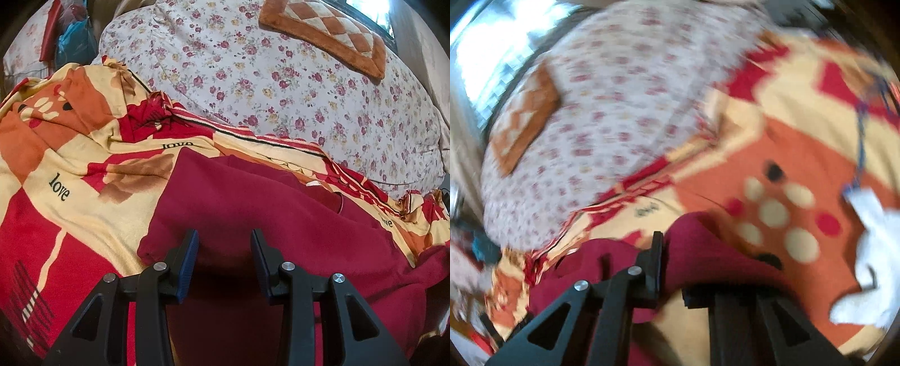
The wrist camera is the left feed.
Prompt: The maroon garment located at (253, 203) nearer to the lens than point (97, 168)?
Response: yep

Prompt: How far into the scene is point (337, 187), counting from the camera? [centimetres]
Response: 33

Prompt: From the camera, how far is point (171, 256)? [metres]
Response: 0.09

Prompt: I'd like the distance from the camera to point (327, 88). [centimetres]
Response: 32

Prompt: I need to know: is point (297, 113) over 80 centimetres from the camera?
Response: nope

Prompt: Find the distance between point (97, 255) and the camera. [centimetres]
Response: 11

